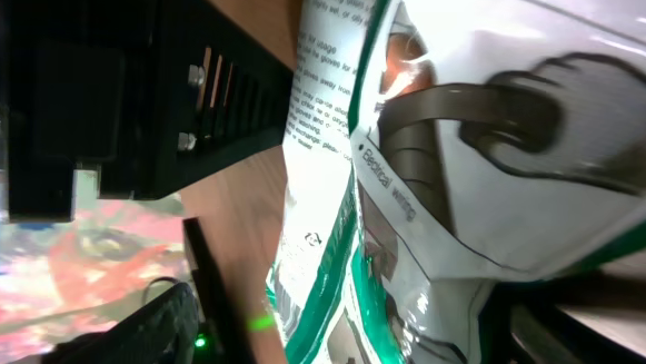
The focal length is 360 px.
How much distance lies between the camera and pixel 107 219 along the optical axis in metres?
0.880

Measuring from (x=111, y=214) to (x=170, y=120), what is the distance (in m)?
0.911

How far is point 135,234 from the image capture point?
3.065 ft

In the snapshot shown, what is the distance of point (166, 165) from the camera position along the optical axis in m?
0.109

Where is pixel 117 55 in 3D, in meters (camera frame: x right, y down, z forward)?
(-0.047, -0.029, 0.082)

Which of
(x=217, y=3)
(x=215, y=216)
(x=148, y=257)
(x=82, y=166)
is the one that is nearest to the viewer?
(x=82, y=166)

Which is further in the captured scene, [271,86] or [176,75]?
[271,86]

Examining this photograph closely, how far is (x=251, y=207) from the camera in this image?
27.5 cm

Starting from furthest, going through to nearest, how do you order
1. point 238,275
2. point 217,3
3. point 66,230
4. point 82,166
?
1. point 66,230
2. point 238,275
3. point 217,3
4. point 82,166

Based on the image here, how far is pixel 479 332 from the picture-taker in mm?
84

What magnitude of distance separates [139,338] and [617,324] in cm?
9.3

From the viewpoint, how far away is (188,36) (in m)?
0.099

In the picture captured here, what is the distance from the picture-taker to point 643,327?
67mm

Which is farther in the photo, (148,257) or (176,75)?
(148,257)

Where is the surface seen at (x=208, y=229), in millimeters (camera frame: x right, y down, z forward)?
(-142, 59, 450)

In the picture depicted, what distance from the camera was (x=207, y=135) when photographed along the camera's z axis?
0.120 meters

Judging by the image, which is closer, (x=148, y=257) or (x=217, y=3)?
(x=217, y=3)

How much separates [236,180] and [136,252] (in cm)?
80.2

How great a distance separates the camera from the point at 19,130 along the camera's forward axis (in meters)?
0.077

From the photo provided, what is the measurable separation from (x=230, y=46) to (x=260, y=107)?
28mm

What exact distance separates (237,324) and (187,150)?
312mm

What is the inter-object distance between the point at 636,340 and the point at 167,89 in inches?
4.75

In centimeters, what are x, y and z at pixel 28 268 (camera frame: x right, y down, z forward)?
(-68.3, 20.1, 84.5)
